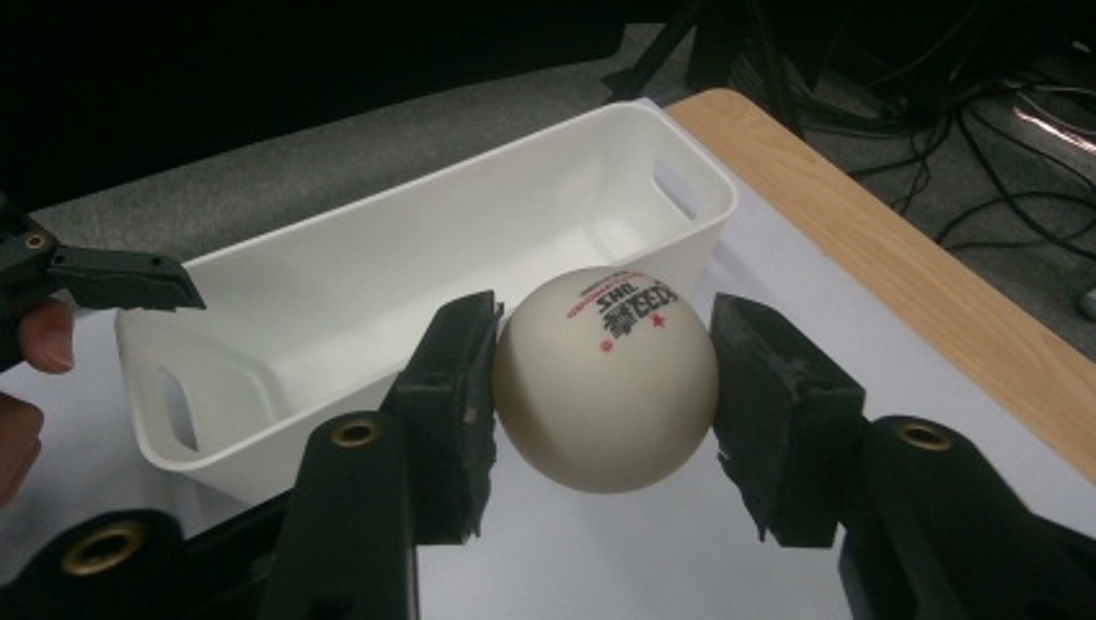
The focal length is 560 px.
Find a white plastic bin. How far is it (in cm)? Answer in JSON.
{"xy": [603, 192], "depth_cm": 36.0}
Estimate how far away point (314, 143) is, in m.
1.366
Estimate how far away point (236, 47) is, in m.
1.015
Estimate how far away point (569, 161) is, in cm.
32.7
